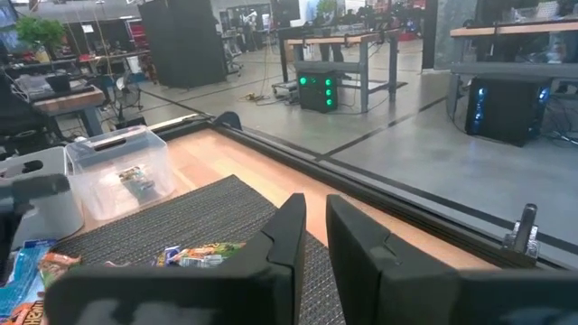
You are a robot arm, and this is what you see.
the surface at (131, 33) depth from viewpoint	4.02 metres
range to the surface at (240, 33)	4.39 metres
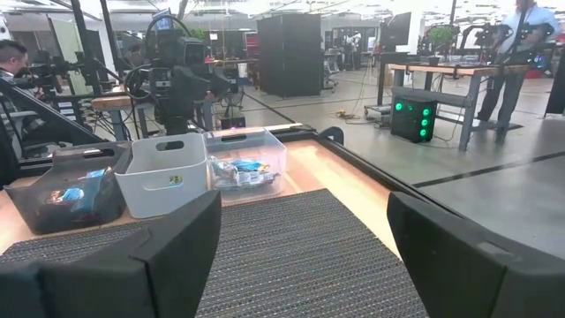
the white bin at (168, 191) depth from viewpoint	0.44 metres
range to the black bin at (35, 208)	0.40 metres
